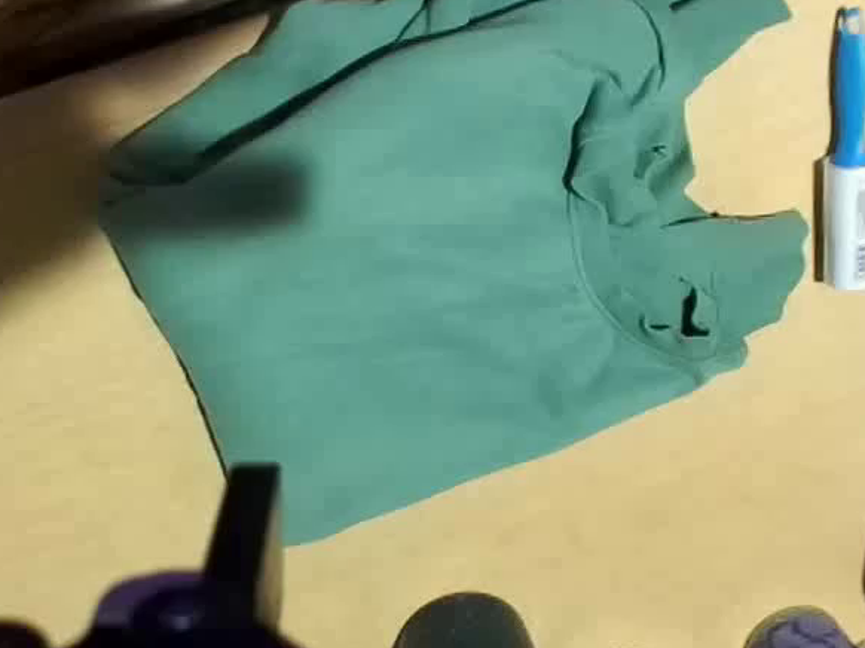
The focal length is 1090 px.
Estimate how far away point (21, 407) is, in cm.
64.4
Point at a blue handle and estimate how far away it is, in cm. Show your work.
Location: (852, 153)
Opposite edges: (853, 8), (853, 167)
Apparent size = 167 - 8 = 159 px
Real size ~ 8.7 cm
Depth = focal length * real size / apparent size = 1090 * 8.7 / 159 = 59.6 cm
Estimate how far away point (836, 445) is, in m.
0.736
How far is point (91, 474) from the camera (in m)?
0.670
